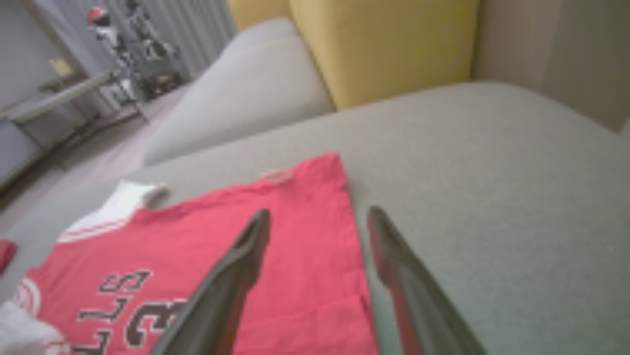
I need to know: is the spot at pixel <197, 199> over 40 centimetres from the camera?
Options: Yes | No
No
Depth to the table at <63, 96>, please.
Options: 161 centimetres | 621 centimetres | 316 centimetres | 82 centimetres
161 centimetres
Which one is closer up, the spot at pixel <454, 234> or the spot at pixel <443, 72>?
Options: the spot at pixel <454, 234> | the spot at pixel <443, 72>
the spot at pixel <454, 234>
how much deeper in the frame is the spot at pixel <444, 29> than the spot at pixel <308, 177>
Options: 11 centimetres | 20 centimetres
20 centimetres
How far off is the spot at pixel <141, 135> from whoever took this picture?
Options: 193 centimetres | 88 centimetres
193 centimetres
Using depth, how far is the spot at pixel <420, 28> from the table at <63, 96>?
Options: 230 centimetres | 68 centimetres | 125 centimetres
230 centimetres
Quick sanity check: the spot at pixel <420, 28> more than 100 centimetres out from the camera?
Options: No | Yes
No
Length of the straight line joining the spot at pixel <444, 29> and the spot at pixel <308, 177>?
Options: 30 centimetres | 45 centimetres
45 centimetres
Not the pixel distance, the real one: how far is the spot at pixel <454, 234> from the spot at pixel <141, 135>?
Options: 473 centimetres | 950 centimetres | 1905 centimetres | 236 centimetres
236 centimetres
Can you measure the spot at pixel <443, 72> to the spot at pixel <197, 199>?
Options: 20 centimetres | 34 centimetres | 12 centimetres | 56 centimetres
56 centimetres
